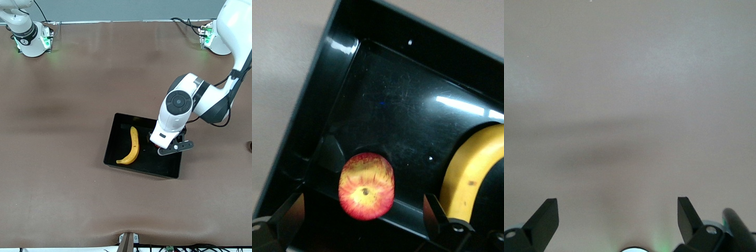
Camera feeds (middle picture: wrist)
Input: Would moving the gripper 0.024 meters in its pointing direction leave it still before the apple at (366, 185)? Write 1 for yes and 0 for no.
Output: 1
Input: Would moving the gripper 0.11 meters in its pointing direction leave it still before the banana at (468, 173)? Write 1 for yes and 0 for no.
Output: 0
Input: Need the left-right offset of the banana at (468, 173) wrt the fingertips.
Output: 12 centimeters to the right.
